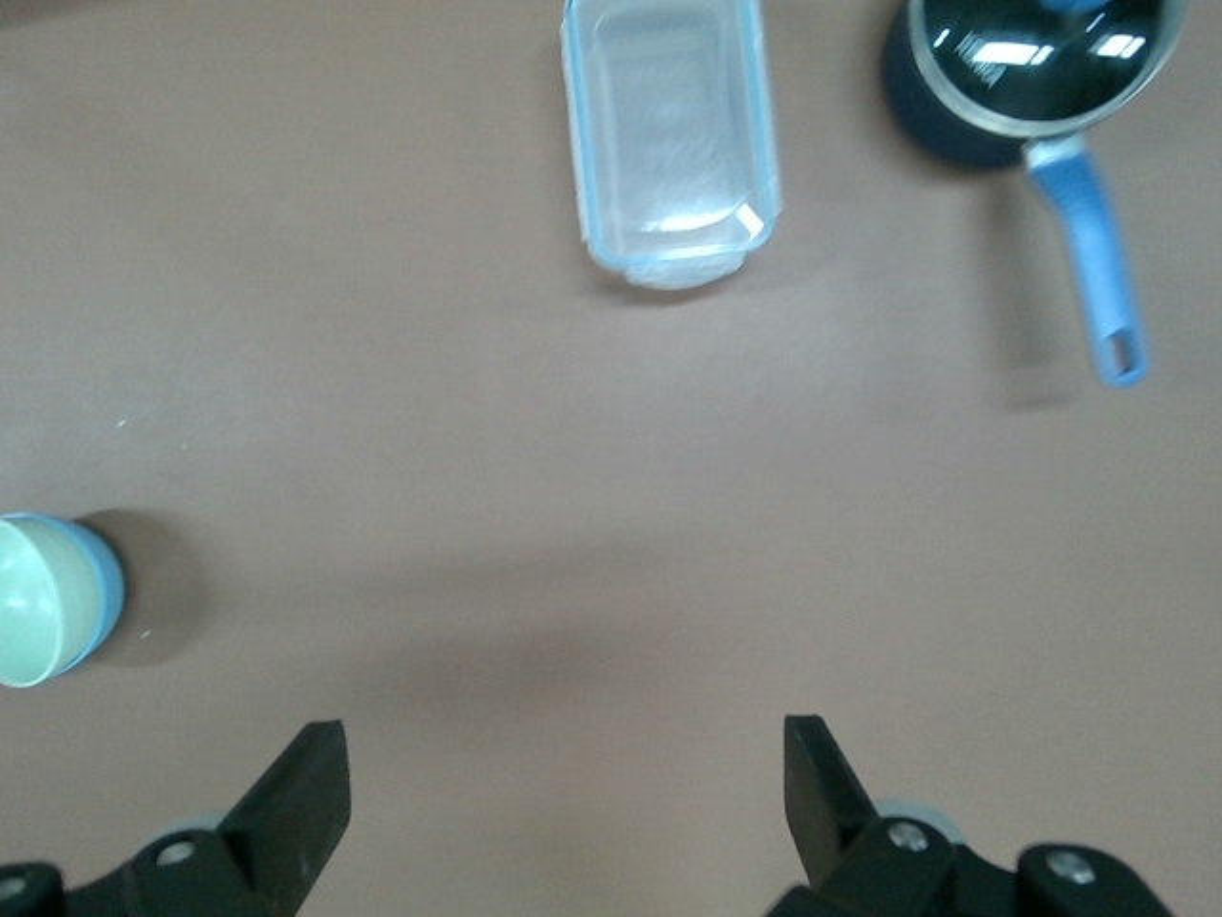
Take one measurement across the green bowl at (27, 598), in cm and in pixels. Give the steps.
True size ≈ 11.9 cm
Opposite edges: (63, 520), (63, 673)
Size in the image = 673 − 520 = 153 px
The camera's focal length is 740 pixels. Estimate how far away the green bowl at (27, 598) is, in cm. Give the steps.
Depth = focal length × true size ÷ size in the image = 740 × 11.9 ÷ 153 = 57.6 cm
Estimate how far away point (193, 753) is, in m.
0.644
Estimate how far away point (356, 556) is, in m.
0.621
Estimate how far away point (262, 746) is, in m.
0.639
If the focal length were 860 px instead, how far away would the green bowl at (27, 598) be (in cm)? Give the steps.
Depth = focal length × true size ÷ size in the image = 860 × 11.9 ÷ 153 = 66.9 cm
